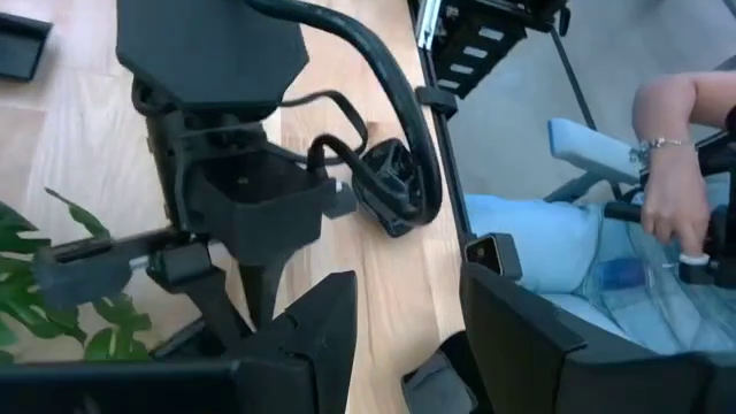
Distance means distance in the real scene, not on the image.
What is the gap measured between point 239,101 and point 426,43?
0.439 m

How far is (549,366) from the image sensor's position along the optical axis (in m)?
0.061

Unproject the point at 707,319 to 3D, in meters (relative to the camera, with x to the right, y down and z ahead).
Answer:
(0.556, 0.179, 0.608)

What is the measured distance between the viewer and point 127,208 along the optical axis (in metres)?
0.291

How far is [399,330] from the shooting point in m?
0.334

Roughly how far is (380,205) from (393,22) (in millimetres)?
302

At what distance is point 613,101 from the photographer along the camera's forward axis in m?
2.286

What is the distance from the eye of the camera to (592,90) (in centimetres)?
225.7

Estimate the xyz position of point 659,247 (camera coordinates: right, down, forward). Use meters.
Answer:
(0.522, 0.068, 0.666)

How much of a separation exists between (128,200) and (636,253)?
80.4 centimetres

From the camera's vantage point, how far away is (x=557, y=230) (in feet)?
2.412

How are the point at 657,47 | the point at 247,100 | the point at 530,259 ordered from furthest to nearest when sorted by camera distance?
the point at 657,47 > the point at 530,259 > the point at 247,100

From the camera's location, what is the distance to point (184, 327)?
0.272 m

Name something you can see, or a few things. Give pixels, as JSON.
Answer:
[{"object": "seated person", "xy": [644, 230]}]

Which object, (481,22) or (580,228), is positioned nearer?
(481,22)

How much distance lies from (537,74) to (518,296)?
237.8cm

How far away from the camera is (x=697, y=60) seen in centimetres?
289.2

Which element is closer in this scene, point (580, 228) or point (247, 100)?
point (247, 100)
